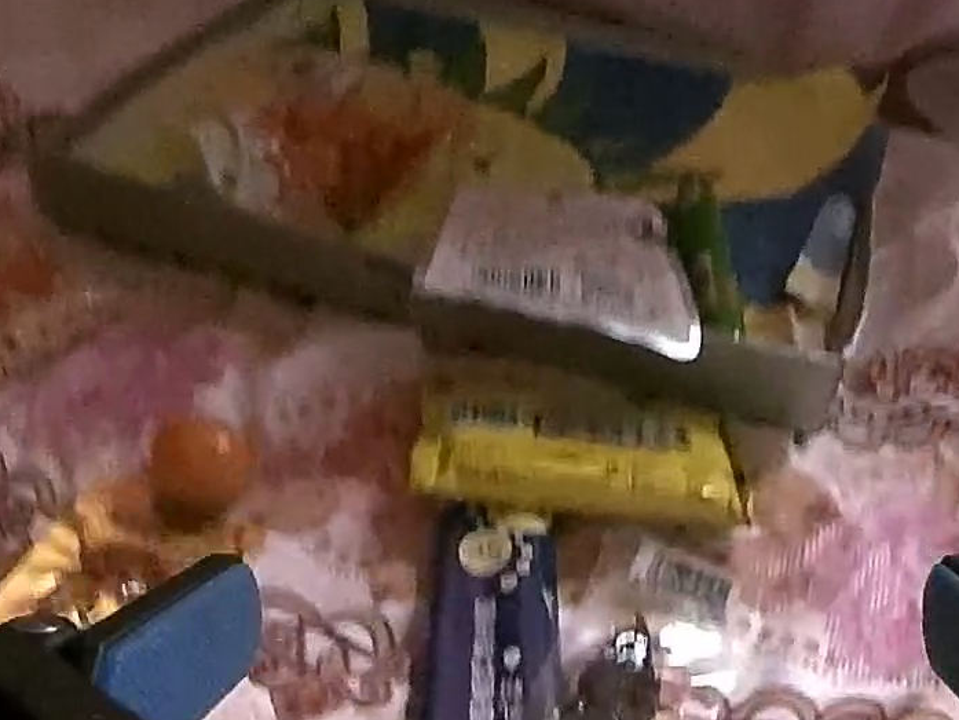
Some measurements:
<question>From the viewpoint of someone looking back toward the camera, is the yellow packet at 573,454 left of the orange ball?</question>
<answer>yes</answer>
<question>Suppose someone mistakenly exchanged the positions of the orange ball and the purple bar. Would the purple bar end up on the right or left of the orange ball from this camera's view?</question>
<answer>left</answer>
<question>In a NumPy image array indexed as img[row, col] with row 0 at the top, is the row index of the yellow packet at 573,454 smaller than that of the purple bar?</question>
<answer>yes</answer>
